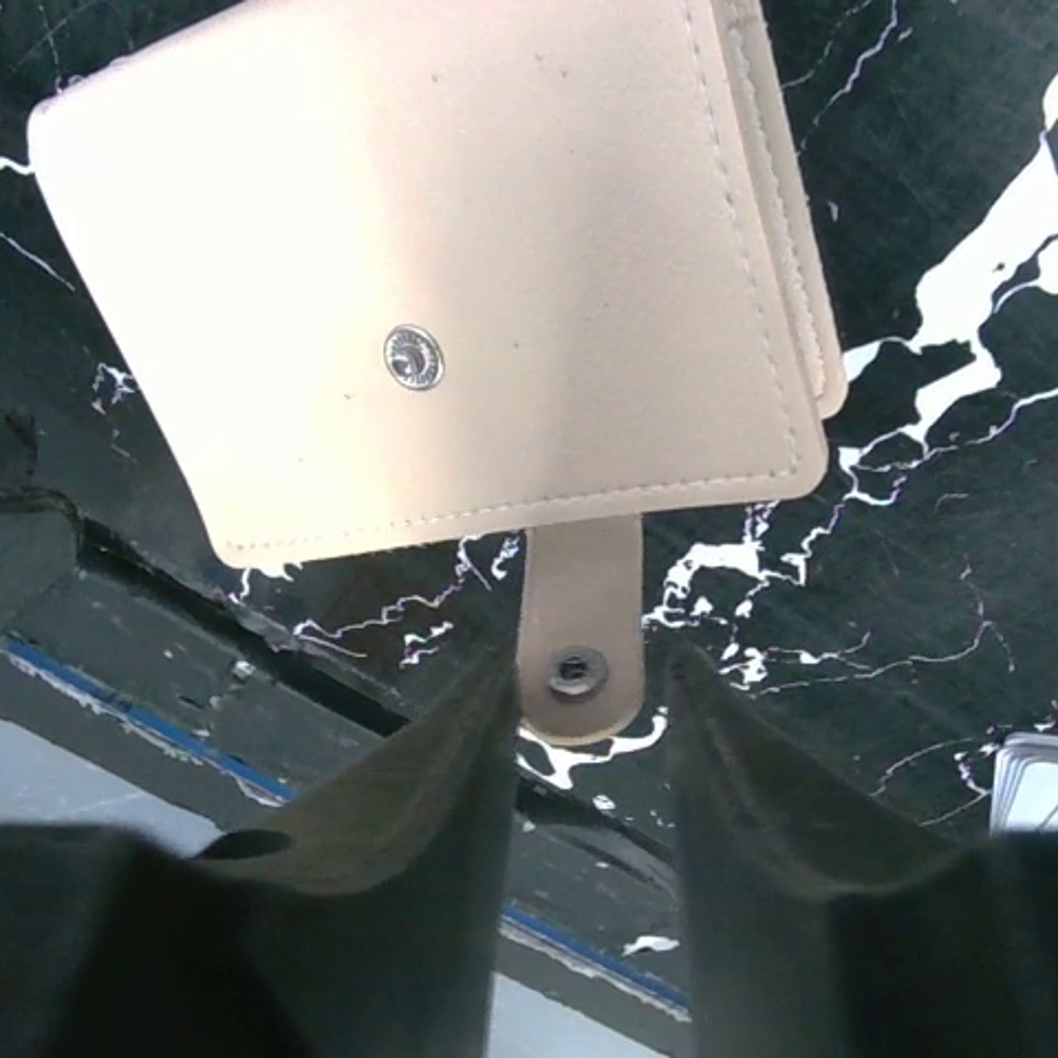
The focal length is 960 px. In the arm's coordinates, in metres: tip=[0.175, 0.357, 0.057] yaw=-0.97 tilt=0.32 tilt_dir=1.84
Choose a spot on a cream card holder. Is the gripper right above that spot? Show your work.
Cream card holder: pixel (433, 225)
Where the gripper would land: (589, 661)
Error right in the image ~ -0.023 m
Error up in the image ~ 0.064 m
Image right, in the arm's axes = (cos(yaw), sin(yaw)) = (cos(-0.97), sin(-0.97)) = (0.565, -0.825)
Image up, in the arm's axes = (-sin(yaw), cos(yaw)) = (0.825, 0.565)
Move = error right * image right + error up * image up = -0.023 * (0.565, -0.825) + 0.064 * (0.825, 0.565) = (0.040, 0.055) m
New position = tip + move = (0.175, 0.357) + (0.040, 0.055) = (0.215, 0.412) m
Length of the move = sqrt(0.040**2 + 0.055**2) = 0.068 m
Lined up (within 0.02 m)? 0.068 >= 0.02, so no
